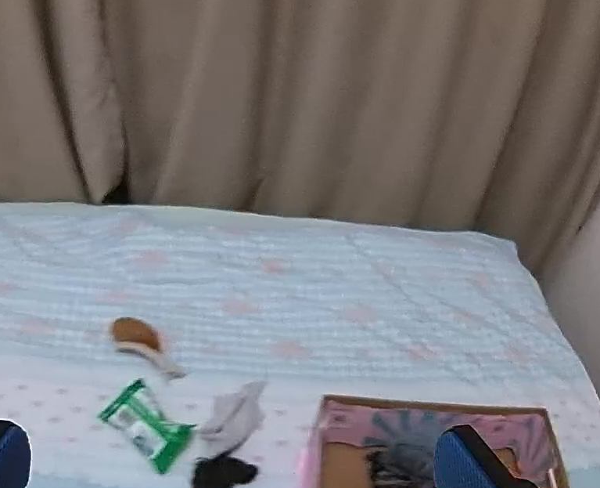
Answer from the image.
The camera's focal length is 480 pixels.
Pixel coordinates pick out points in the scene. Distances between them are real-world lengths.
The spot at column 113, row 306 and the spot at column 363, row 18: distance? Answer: approx. 633 mm
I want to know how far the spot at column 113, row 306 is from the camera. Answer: approx. 726 mm
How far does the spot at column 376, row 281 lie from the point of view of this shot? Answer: approx. 841 mm
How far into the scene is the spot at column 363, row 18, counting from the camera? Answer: approx. 755 mm
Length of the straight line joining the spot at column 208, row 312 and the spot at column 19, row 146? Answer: approx. 452 mm
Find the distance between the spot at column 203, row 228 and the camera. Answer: approx. 861 mm
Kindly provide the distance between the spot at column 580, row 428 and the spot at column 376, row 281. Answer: approx. 453 mm
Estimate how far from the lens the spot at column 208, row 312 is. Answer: approx. 749 mm
